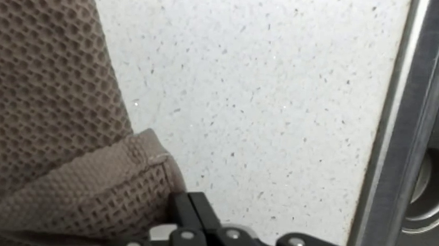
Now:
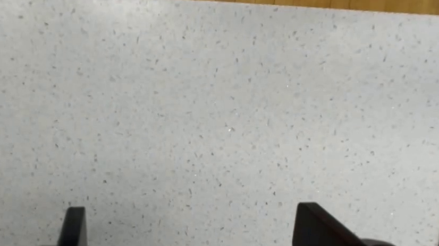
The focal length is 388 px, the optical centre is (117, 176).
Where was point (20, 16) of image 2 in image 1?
out of view
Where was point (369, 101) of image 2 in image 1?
out of view
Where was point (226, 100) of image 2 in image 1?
out of view
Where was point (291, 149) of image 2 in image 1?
out of view
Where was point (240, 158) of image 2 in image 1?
out of view
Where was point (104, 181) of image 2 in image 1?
out of view
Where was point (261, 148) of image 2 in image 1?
out of view
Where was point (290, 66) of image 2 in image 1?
out of view
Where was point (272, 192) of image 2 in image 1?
out of view
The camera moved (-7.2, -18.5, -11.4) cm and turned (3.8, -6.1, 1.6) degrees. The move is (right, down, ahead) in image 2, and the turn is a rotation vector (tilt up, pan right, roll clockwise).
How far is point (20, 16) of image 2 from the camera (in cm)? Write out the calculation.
Match in image 1: out of view, so can't triangulate
Depth ≈ 25.2 cm
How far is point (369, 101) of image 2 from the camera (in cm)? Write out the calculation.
Match in image 1: out of view, so can't triangulate
Depth ≈ 29.5 cm
